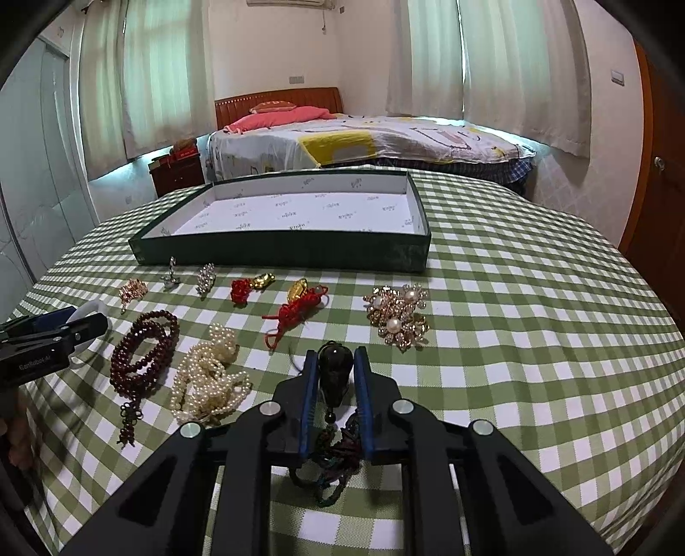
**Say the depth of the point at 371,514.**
roughly 7.9cm

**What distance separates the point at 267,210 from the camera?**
roughly 33.7cm

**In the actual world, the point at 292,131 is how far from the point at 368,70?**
roughly 202.8cm

